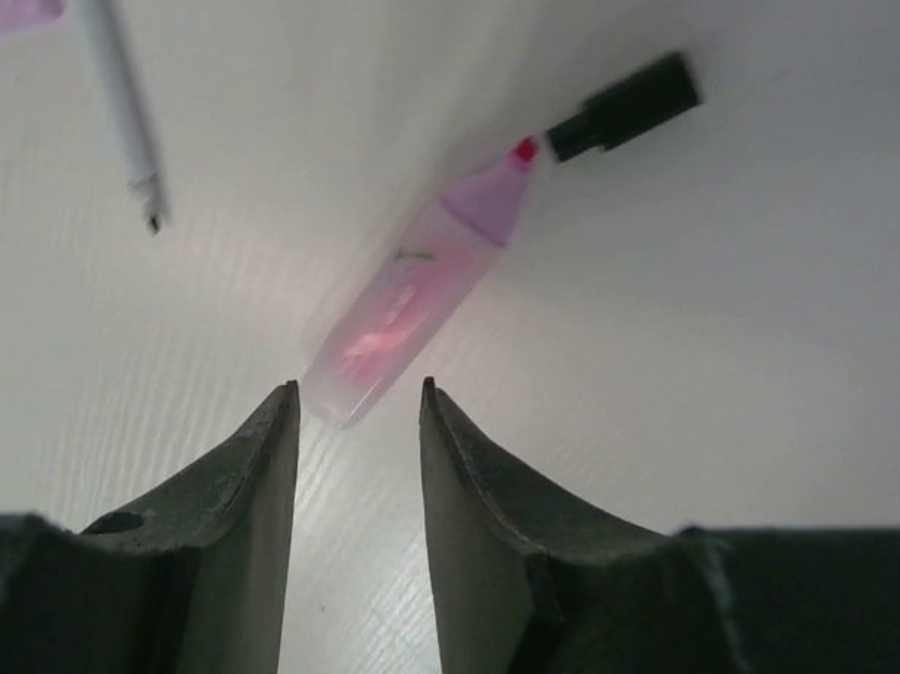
Quick check: width of the thick pink plastic marker seen at [454, 242]?
a) 0.045 meters b) 0.024 meters
b) 0.024 meters

Straight-line distance, the thick pink plastic marker seen at [454, 242] to the thin white stick pen seen at [85, 10]?
a) 0.121 meters b) 0.247 meters
a) 0.121 meters

What's the distance to the thick pink plastic marker seen at [454, 242] from the camera position?
a) 0.164 meters b) 0.317 meters
a) 0.164 meters

